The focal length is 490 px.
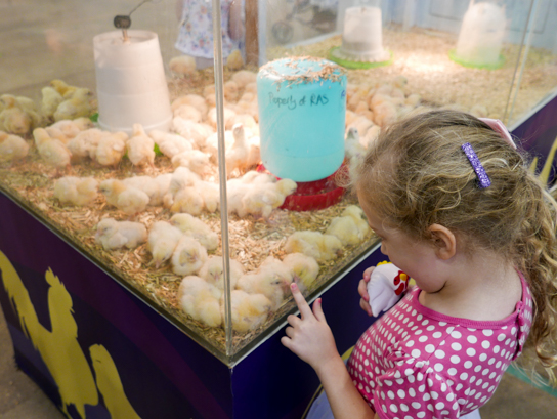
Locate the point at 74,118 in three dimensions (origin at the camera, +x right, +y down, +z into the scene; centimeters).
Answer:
(-51, -23, 123)

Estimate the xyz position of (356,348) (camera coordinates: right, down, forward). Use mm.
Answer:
(144, 255, 911)

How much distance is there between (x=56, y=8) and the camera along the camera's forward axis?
1060mm

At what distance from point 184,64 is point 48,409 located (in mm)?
1264

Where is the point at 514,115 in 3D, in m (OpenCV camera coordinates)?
(0.86, -0.34, 1.77)

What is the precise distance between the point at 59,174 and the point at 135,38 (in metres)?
0.37

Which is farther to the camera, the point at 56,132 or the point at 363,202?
the point at 56,132

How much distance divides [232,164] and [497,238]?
41 cm

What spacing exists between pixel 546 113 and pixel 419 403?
1741 mm

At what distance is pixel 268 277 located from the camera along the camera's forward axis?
842 millimetres

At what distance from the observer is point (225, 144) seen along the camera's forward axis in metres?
0.75

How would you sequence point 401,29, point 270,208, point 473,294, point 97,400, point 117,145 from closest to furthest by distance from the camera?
point 473,294
point 270,208
point 117,145
point 97,400
point 401,29

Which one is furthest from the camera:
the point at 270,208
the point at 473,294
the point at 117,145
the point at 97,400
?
the point at 97,400

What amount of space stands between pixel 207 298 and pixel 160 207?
24 centimetres

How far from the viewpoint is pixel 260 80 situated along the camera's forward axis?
2.95ft

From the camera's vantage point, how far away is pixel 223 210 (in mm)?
743

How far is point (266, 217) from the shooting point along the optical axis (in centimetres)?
88

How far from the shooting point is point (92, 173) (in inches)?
43.0

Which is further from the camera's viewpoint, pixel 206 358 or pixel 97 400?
pixel 97 400

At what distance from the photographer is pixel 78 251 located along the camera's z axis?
1039mm

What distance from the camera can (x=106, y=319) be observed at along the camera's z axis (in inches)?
42.2

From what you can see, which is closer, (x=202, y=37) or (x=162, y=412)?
(x=202, y=37)

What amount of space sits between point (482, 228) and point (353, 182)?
0.28 meters
